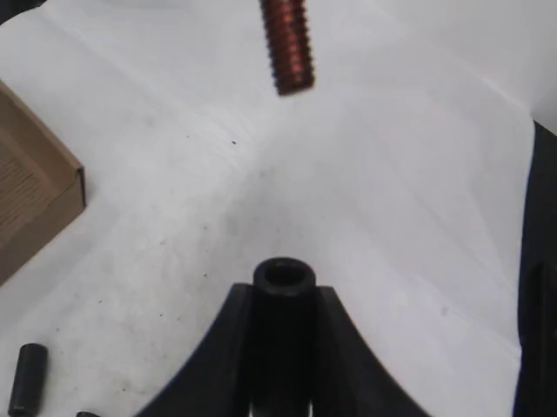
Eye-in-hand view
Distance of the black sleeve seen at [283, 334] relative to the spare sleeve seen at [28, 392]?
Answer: 0.207 m
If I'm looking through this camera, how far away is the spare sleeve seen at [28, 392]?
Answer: 0.234 m
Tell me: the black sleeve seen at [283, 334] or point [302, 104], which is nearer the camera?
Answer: The black sleeve seen at [283, 334]
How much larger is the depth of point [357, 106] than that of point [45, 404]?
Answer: 0.221 m
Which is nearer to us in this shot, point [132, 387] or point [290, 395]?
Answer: Point [290, 395]
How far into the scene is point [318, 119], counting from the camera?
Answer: 0.436 m
